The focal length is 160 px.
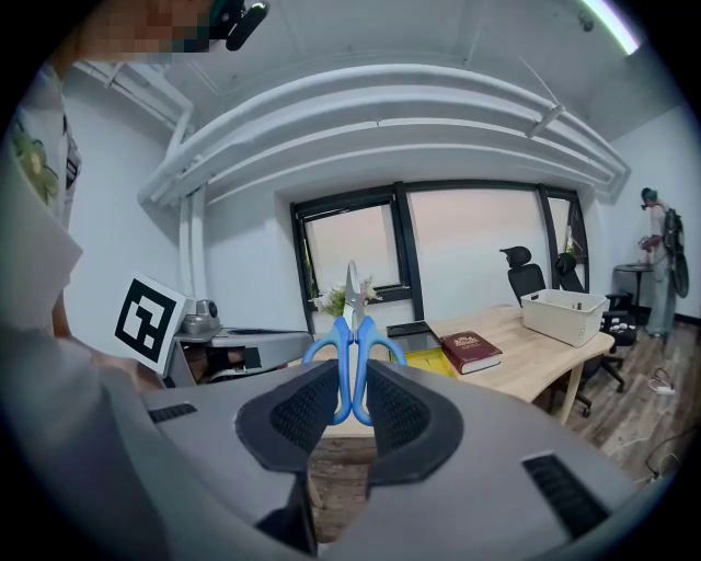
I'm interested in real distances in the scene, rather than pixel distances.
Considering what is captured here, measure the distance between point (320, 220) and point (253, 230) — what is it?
0.59 m

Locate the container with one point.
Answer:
[564, 319]

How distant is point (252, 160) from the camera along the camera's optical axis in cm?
94.2

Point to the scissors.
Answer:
(353,352)

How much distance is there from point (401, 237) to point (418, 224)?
8.19 inches

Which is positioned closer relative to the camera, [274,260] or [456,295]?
[274,260]

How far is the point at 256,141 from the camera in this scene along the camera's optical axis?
0.76m

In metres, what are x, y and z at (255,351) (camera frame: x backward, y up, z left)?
(-0.133, -0.066, 0.090)

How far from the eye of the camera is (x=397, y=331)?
0.74 metres

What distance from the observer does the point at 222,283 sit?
1.15m

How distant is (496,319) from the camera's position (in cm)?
76.3

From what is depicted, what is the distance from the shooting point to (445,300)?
4.170 feet

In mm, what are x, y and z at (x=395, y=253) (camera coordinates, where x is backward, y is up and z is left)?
(-1440, 230, -381)

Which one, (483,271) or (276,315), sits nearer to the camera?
(276,315)

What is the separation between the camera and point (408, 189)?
4.125 feet

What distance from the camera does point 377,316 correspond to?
137.5 centimetres

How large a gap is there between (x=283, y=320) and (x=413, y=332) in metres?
0.87

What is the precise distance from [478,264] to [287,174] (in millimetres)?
1715
